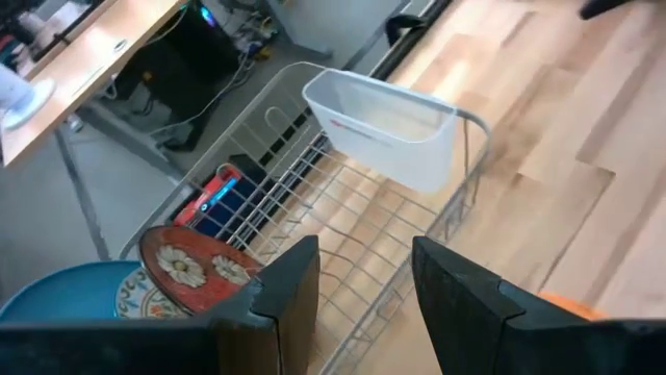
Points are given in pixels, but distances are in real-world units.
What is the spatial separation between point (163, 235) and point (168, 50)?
2.05m

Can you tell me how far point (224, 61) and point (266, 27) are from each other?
1.342 feet

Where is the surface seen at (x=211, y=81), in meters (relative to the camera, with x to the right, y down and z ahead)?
(-0.872, -0.765, 2.359)

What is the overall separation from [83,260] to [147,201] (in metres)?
0.54

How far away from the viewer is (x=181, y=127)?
2164 millimetres

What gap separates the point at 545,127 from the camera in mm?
428

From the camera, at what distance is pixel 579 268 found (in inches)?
13.38

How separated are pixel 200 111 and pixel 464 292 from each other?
2427mm

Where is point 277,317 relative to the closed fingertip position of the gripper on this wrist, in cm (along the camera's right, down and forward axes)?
(-2.0, 0.3, -5.2)

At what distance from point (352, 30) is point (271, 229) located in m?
1.95

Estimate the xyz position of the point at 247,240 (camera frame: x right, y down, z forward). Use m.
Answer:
(-0.141, 0.078, 0.537)

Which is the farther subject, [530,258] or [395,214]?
[395,214]

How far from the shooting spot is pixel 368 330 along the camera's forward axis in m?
0.40

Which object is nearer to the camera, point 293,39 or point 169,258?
point 169,258

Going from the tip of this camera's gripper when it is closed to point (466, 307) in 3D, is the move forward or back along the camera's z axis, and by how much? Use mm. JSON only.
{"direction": "back", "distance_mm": 39}

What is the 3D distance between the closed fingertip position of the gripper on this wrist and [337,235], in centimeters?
37.0

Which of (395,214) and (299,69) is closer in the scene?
(395,214)

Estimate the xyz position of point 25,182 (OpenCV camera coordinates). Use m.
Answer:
(-2.798, -0.072, 3.005)

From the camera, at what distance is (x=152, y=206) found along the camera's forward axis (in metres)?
2.08

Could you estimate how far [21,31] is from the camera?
6.458 ft

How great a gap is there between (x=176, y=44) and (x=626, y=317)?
245.3 centimetres

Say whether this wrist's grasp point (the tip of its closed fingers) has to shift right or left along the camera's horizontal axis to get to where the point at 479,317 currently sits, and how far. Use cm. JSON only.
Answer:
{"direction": "right", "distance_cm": 1.8}

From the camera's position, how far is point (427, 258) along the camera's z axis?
89 mm

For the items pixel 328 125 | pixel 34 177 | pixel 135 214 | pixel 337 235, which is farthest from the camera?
pixel 34 177

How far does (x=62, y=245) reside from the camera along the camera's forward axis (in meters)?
2.29

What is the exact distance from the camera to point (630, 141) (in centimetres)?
37.9

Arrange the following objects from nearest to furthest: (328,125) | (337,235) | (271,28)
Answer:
1. (328,125)
2. (337,235)
3. (271,28)
